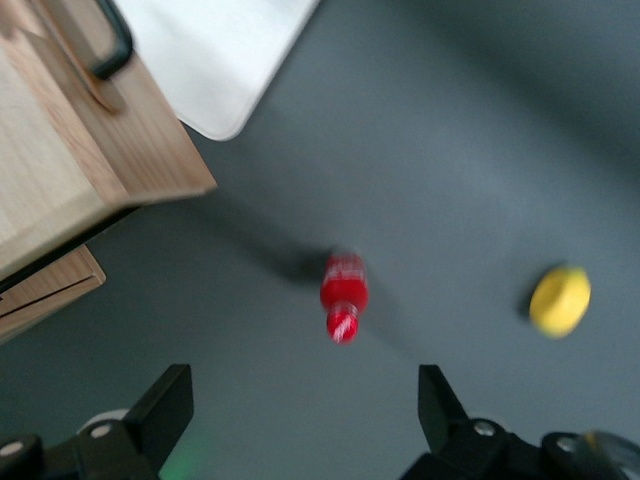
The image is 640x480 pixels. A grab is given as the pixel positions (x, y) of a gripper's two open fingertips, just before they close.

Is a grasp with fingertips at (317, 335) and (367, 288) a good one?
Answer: Yes

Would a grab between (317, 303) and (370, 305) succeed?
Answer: Yes

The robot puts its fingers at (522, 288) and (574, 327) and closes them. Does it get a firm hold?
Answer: Yes

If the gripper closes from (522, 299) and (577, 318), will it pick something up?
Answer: Yes

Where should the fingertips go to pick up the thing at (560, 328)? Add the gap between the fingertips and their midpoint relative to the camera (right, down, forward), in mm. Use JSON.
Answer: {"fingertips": [[524, 290], [595, 277]], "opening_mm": 89, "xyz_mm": [301, 56, 490]}

